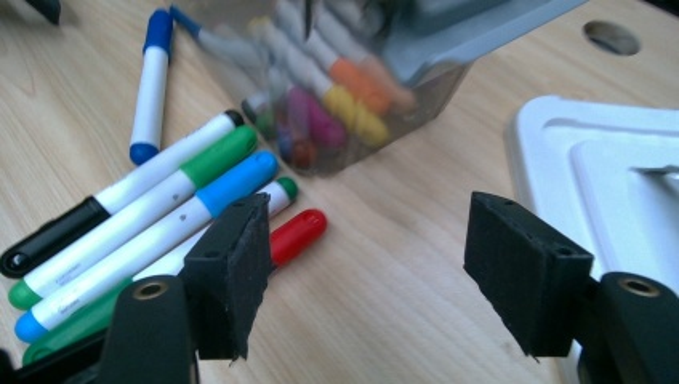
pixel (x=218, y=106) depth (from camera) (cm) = 22.7
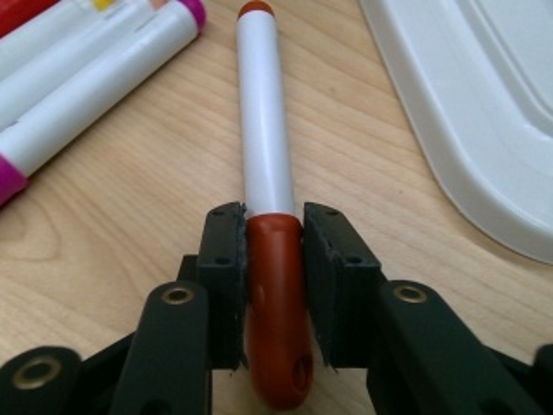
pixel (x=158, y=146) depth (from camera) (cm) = 12.5
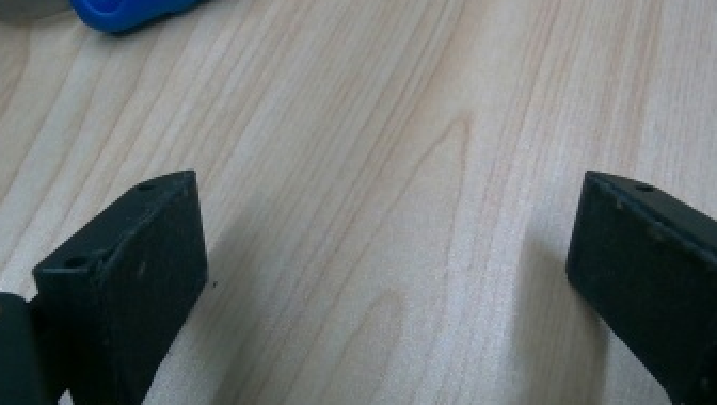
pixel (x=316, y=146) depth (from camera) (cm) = 11.3
